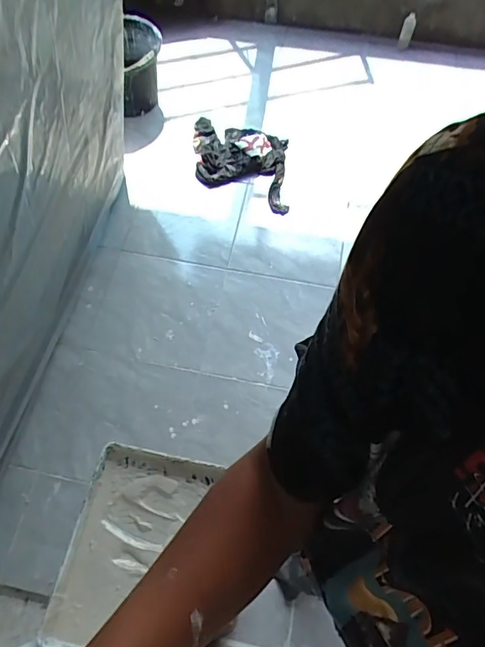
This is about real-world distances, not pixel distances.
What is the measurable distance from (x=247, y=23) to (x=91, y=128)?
3.146ft

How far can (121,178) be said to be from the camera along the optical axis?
5.550 feet

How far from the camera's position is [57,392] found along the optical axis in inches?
56.11

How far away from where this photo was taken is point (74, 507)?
4.452 feet

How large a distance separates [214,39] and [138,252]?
3.358 ft

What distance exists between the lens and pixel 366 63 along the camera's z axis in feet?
6.078

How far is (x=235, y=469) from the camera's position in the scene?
38.9 cm

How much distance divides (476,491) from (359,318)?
0.326ft

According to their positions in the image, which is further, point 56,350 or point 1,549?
point 56,350

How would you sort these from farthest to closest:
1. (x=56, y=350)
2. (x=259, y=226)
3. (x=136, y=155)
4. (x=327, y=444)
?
(x=136, y=155)
(x=259, y=226)
(x=56, y=350)
(x=327, y=444)

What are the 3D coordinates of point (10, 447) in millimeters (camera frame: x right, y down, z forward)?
(-658, 351, 1341)

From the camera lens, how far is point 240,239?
1.718m

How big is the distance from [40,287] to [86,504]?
2.114 ft

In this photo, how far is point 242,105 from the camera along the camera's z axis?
70.75 inches

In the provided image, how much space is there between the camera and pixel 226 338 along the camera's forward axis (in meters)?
1.527

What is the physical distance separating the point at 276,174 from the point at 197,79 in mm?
532

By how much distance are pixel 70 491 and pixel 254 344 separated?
0.697 meters

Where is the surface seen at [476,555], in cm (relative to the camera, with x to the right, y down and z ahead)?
(11.9, 11.8, 24.1)

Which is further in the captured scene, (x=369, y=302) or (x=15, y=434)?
(x=15, y=434)

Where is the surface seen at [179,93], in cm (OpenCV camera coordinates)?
(-25.2, -91.1, 187.7)

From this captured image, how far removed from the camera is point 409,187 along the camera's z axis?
0.225 m

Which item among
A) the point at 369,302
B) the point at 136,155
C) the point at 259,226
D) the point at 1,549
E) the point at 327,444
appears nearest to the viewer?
the point at 369,302

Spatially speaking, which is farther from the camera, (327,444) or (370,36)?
(370,36)
